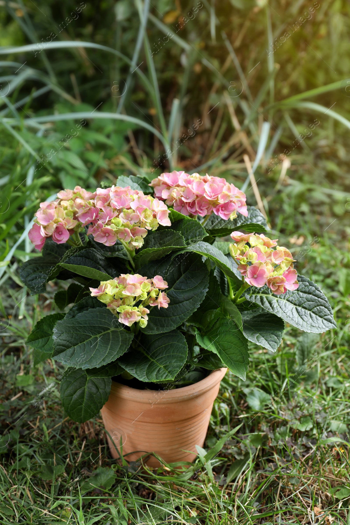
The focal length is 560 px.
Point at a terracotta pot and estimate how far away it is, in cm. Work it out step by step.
Pixel: (160, 419)
Opposite edges: (109, 432), (212, 407)
Apparent span = √((212 - 109)² + (432 - 407)²) = 106 px
True span ≈ 16.2 cm
Depth = focal length × true span / apparent span = 560 × 16.2 / 106 = 85.6 cm
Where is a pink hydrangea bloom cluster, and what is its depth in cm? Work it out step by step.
Pixel: (99, 216)
Opposite edges: (34, 220), (168, 212)
Apparent span = √((168 - 34)² + (220 - 212)²) = 134 px
True span ≈ 18.6 cm
Depth = focal length × true span / apparent span = 560 × 18.6 / 134 = 77.7 cm
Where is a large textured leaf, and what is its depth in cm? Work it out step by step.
Pixel: (297, 305)
Opposite edges: (246, 291), (333, 316)
Apparent span = √((333 - 246)² + (316 - 291)²) = 91 px
True span ≈ 12.8 cm
Depth = focal length × true span / apparent span = 560 × 12.8 / 91 = 78.8 cm
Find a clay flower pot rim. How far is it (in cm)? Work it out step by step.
Pixel: (175, 392)
Opposite edges: (120, 396), (224, 375)
Apparent span = √((224 - 120)² + (396 - 375)²) = 106 px
True span ≈ 15.4 cm
Depth = focal length × true span / apparent span = 560 × 15.4 / 106 = 81.4 cm
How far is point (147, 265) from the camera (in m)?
0.825
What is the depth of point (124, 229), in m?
0.746
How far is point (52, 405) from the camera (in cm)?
102.5
